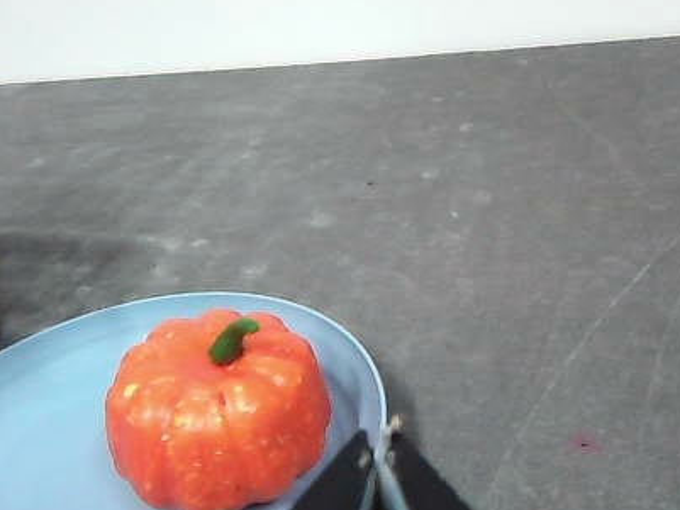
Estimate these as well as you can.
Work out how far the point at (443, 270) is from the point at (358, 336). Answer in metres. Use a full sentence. distance from the point at (443, 270) to the point at (358, 336) is roughly 0.071 meters
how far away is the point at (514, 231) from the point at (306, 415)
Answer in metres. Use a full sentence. The distance from the point at (306, 415) to the point at (514, 231) is 0.213 meters.
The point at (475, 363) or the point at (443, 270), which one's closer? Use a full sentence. Weighing the point at (443, 270) against the point at (475, 363) for camera distance, the nearer is the point at (475, 363).
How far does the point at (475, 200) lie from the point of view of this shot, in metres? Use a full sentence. The camera is separated from the point at (475, 200) by 0.480 meters.
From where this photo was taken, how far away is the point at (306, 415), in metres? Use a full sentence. In camera coordinates, the point at (306, 415) has a depth of 0.275 meters.
